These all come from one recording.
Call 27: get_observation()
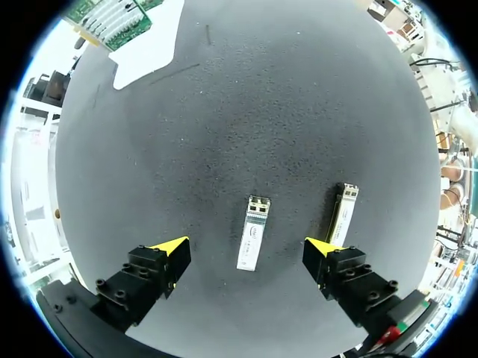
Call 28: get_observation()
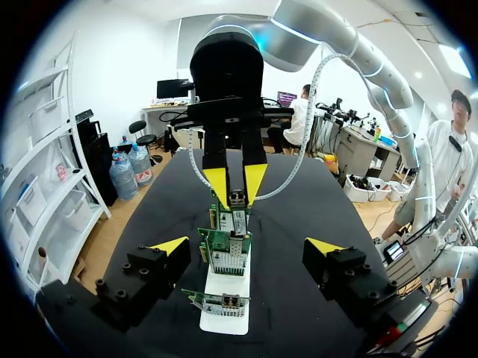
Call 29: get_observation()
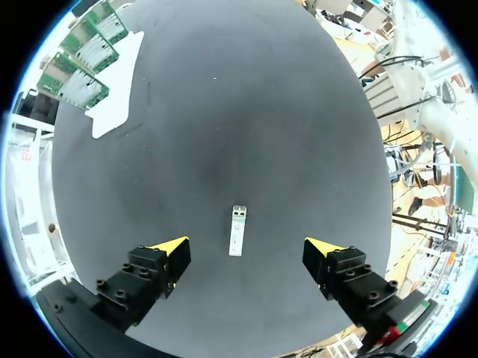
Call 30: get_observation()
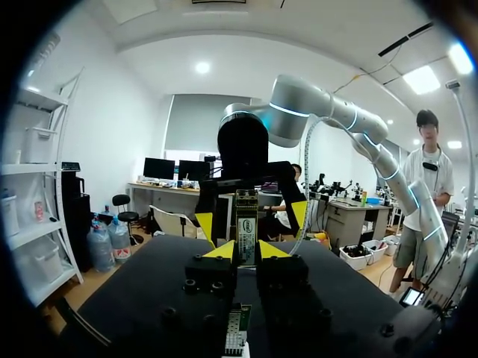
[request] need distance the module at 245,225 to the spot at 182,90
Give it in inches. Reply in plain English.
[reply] About 132.8 inches.
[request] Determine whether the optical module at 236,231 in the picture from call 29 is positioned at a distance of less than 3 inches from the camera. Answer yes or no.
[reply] no
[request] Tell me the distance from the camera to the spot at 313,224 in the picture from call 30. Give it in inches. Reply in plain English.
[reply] Estimated at 88.7 inches.
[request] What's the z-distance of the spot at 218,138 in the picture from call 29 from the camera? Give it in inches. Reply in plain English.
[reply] The depth is 6.3 inches.
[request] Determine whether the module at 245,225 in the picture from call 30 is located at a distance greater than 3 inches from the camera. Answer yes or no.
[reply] yes
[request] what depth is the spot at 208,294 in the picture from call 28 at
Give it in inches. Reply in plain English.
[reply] It's 4.6 inches away.
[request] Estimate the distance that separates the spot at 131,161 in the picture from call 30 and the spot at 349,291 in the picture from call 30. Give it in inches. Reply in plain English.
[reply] Around 118.7 inches.
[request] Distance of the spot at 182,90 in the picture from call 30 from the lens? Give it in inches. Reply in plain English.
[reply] Roughly 102.2 inches.
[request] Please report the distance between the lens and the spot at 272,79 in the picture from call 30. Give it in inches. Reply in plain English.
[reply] That's 82.9 inches.
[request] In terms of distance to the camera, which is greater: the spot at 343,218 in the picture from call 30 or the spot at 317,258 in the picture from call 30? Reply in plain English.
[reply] The more distant is the spot at 343,218 in the picture from call 30.
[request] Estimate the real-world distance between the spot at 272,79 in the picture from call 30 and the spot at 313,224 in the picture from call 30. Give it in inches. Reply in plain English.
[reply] approx 95.6 inches
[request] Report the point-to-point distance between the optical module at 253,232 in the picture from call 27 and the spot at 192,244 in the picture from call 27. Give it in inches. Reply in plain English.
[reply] Close to 2.0 inches.
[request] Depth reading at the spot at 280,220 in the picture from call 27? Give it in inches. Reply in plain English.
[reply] It's roughly 4.4 inches from the lens.
